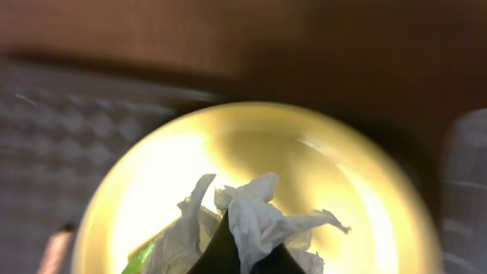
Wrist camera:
end effector aim correction toward the plate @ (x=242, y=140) (cm; use signs: + is right and up):
0.0, 1.1
remaining gripper advance to the plate (cm):
5.3
